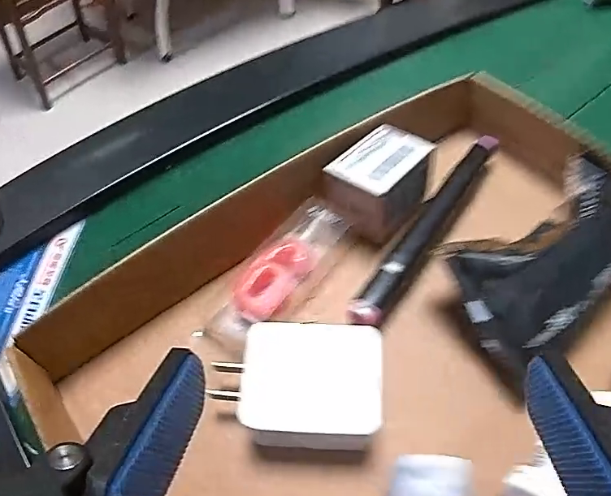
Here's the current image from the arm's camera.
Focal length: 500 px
### does the camera sit more than 100 mm from the black pen at (429, 220)
(Y/N)
Y

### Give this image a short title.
Gripper over a tray of small items

### closest to cam between the surface at (52, 140) and the surface at (106, 222)?
the surface at (106, 222)

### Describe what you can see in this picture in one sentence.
A shallow cardboard tray on a green surface holds a white plug charger, a red item in clear packaging, a small box, a black pen-like stick and a crumpled black bag, with two blue-and-black gripper fingers in the foreground.

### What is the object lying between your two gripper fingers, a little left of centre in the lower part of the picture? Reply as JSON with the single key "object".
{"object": "white plug-in charger"}

### What is the true 3D distance from the black pouch at (541, 286) to the surface at (106, 222)? Roughly is fine.
221 mm

### Which is further into the scene, the blue booklet at (21, 302) or the white plug charger at (310, 388)?
the blue booklet

